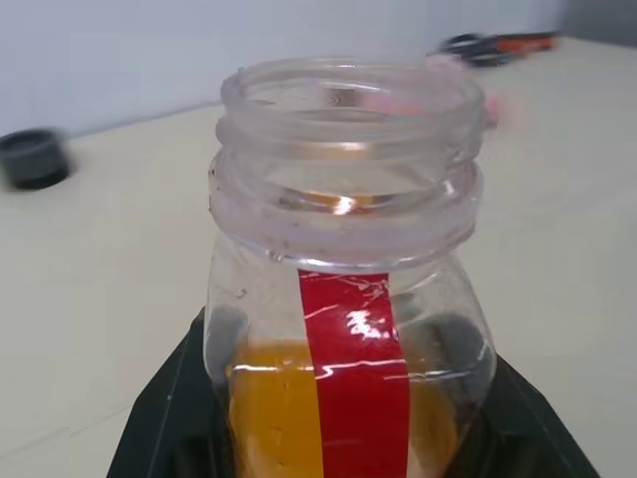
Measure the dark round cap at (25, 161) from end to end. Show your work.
Actual size: about 5.3 cm
Opposite edges: (2, 169), (63, 149)
Apparent size = sqrt((63 - 2)^2 + (169 - 149)^2) = 64 px
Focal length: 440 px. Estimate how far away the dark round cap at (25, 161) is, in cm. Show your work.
Depth = focal length * actual size / apparent size = 440 * 5.3 / 64 = 36.4 cm
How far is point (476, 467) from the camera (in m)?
0.07
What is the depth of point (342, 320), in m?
0.06
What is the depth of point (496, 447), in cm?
6.2
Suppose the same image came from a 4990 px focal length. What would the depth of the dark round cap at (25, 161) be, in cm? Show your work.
Depth = focal length * actual size / apparent size = 4990 * 5.3 / 64 = 413.2 cm
